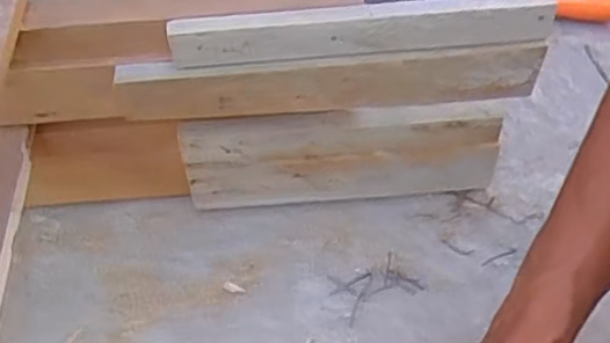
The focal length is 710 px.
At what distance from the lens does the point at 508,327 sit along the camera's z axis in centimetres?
44.9

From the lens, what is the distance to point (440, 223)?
698 mm

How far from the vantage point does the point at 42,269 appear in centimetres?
68.0

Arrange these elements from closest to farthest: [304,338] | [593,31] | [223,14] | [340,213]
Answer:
1. [223,14]
2. [304,338]
3. [340,213]
4. [593,31]

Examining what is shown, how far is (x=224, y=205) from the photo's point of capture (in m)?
0.699

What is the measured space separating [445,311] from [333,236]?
12.7cm

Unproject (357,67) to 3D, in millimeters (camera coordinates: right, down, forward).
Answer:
(42, -83, 567)

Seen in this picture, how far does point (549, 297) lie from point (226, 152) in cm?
32.0

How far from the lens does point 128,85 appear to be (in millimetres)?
563

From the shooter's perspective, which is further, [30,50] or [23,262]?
[23,262]

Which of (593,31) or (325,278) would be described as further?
(593,31)

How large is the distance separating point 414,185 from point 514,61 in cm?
17.3

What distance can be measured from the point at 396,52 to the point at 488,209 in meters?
0.223

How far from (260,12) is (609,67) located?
0.458 metres

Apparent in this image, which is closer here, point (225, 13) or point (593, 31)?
point (225, 13)

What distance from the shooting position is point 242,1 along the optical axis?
1.794 ft

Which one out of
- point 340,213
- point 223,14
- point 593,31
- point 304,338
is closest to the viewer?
point 223,14

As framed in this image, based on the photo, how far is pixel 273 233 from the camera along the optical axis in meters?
0.699

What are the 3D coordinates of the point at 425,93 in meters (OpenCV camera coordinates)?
(0.100, -0.066, 0.597)

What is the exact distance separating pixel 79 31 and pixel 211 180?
19.3 cm

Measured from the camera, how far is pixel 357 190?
2.304 feet

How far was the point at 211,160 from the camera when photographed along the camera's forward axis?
2.149 ft

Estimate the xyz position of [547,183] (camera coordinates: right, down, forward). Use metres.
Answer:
(0.243, 0.012, 0.721)
